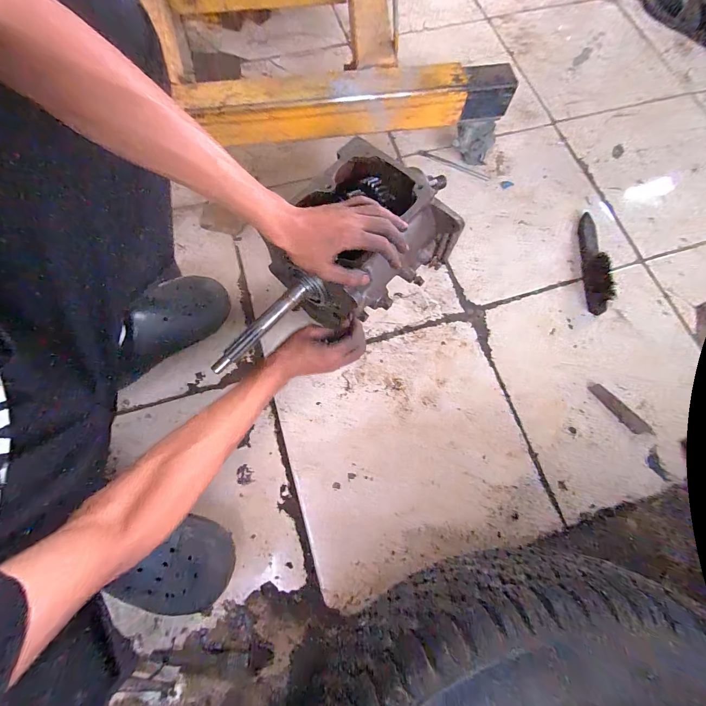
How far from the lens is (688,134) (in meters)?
0.784

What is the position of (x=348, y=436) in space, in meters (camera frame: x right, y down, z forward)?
(-0.008, 0.142, 0.544)

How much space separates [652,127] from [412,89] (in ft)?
2.206

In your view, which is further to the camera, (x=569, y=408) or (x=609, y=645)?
(x=569, y=408)

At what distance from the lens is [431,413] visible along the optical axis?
0.563 m

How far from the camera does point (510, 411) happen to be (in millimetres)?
567

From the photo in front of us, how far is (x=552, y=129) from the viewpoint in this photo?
767 mm

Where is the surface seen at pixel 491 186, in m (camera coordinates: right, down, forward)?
(0.312, -0.375, 0.717)

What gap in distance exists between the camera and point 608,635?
291mm

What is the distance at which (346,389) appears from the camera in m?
0.572

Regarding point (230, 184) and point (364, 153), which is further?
point (364, 153)

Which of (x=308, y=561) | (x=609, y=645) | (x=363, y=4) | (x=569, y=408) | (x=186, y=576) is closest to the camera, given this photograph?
(x=609, y=645)

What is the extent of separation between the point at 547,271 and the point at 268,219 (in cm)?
58.4

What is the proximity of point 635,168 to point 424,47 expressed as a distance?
2.108 ft

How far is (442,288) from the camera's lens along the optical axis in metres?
0.639

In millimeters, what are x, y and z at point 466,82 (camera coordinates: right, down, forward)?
(205, -488, 575)

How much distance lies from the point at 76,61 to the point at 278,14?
86.4cm

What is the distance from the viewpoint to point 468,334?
2.000ft

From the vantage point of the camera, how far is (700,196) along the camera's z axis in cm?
72.8

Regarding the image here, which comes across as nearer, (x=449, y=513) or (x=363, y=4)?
(x=449, y=513)

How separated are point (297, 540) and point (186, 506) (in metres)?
0.243

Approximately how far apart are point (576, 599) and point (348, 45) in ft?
3.977

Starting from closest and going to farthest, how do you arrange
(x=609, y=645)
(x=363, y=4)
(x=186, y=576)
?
(x=609, y=645)
(x=186, y=576)
(x=363, y=4)
